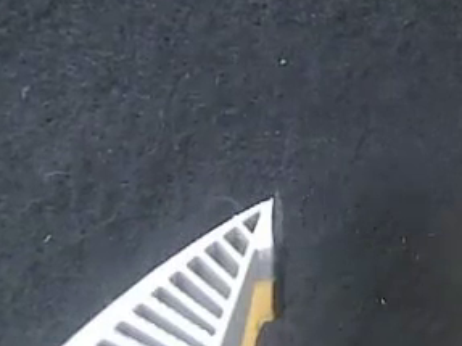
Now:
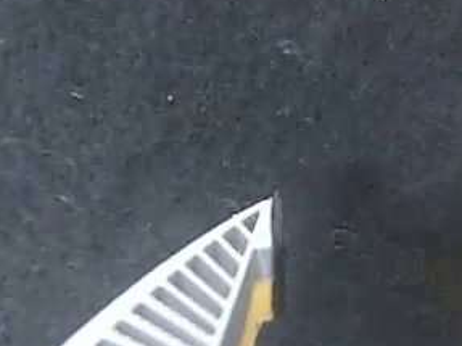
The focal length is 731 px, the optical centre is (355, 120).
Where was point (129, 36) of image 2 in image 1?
out of view
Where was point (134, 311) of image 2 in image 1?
on the gripper
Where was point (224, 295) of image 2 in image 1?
on the gripper
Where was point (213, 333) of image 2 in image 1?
on the gripper
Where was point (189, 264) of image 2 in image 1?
on the gripper
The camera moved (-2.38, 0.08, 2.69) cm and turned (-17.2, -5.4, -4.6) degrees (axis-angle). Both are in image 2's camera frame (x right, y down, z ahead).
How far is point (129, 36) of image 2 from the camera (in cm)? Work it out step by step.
In image 1: out of view, so can't triangulate
Depth by eye ≈ 13.5 cm
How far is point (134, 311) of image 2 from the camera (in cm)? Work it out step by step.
In image 1: it moves with the camera, so can't triangulate
Depth by eye ≈ 9.4 cm
